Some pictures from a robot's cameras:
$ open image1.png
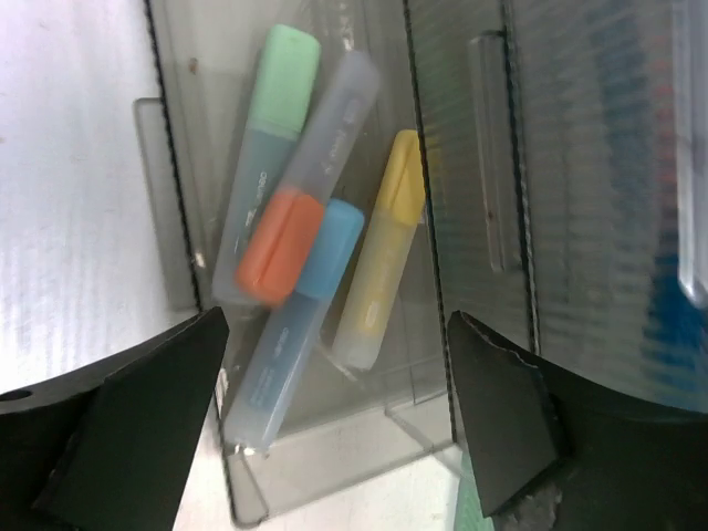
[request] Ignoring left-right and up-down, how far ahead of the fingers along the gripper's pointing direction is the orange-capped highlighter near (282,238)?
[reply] 33 mm.
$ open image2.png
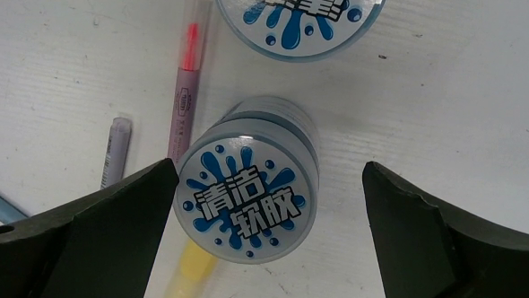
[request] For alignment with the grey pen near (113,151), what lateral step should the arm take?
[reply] 103 mm left.
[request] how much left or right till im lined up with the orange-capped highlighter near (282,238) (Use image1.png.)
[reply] 21 mm left.
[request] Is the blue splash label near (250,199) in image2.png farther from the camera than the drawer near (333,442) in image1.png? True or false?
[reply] False.
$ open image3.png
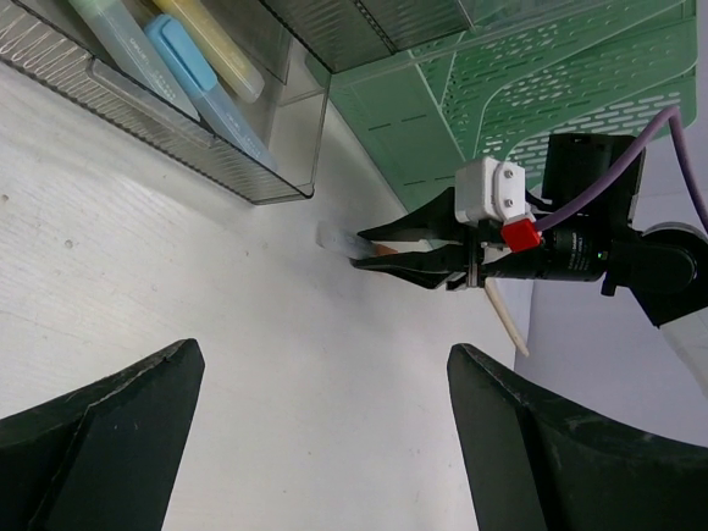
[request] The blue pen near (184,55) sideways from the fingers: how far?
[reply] 86 mm left.
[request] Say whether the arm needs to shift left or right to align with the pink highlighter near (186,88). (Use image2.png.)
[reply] Left.
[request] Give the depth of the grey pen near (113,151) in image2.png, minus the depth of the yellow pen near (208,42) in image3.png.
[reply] -69 mm.
